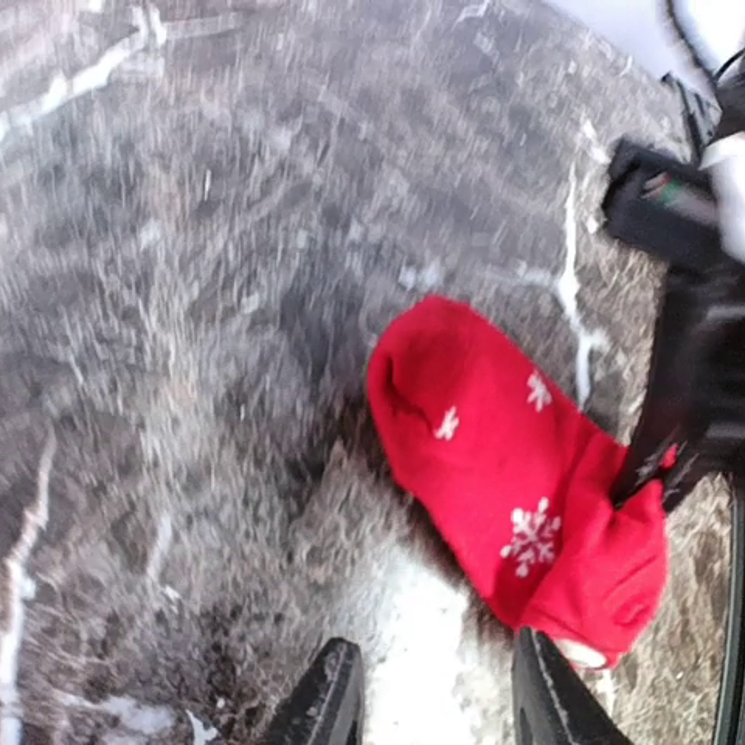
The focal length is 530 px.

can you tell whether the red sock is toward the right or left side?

right

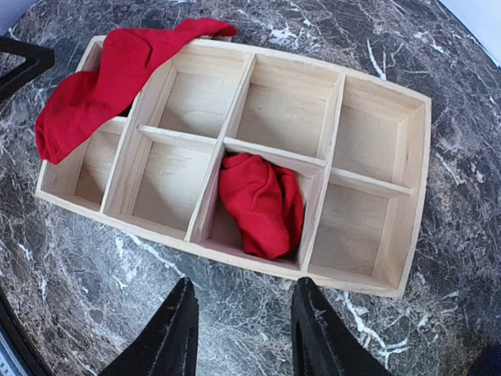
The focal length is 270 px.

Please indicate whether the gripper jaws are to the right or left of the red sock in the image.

right

